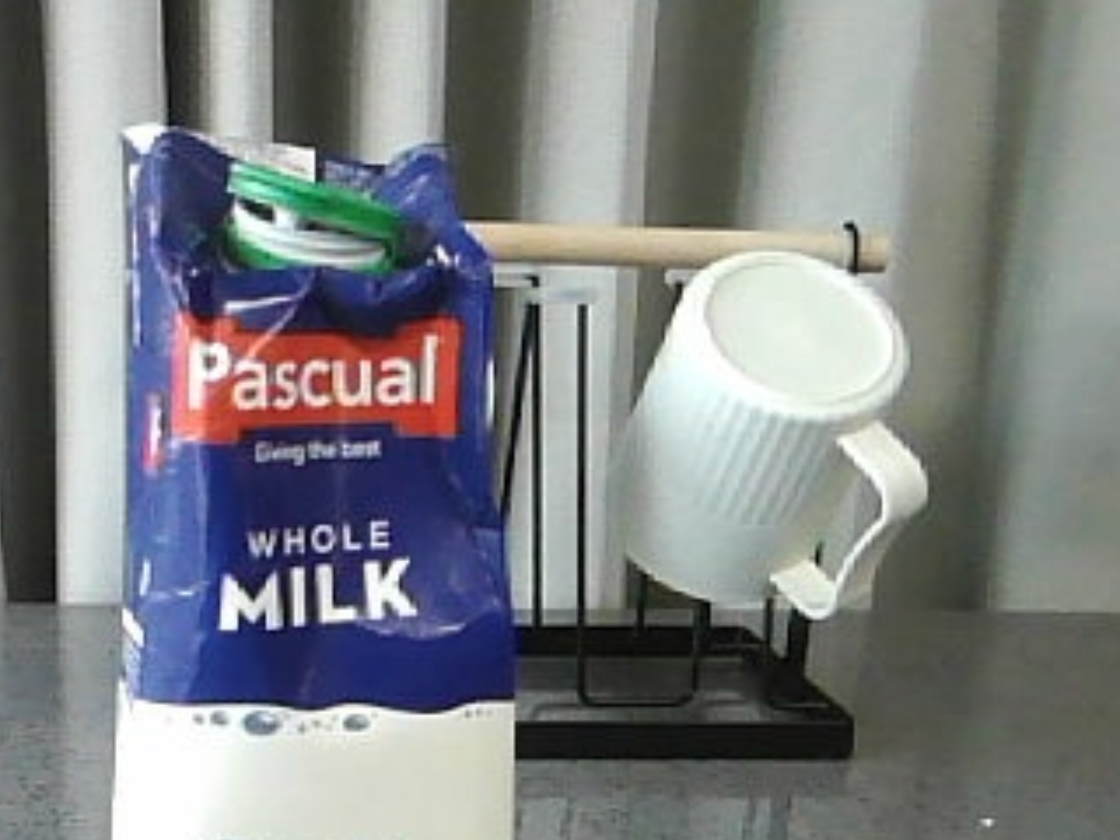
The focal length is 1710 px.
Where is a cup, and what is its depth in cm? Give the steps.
Pixel: (778, 365)
Edge pixels: (717, 602), (852, 279)
Span in pixels = sqrt((852 - 717)**2 + (602 - 279)**2) = 350 px
Actual span ~ 11.7 cm
Depth = focal length * actual span / span in pixels = 1710 * 11.7 / 350 = 57.2 cm
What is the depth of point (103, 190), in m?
0.704
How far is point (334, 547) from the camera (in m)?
0.290
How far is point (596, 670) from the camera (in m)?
0.688
